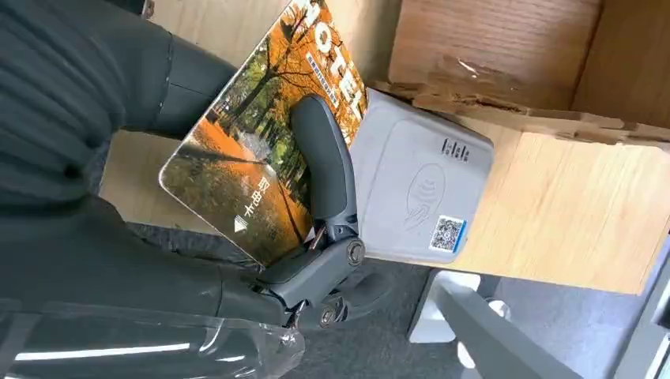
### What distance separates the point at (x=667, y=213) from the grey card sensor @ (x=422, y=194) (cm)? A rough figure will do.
44 cm

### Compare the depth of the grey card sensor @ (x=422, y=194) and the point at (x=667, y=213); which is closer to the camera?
the grey card sensor @ (x=422, y=194)

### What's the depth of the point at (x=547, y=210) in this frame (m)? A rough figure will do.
0.31 m

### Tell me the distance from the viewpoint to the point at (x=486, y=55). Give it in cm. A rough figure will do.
18 cm

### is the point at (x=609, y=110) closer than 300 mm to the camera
yes

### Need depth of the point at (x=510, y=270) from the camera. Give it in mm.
307 mm

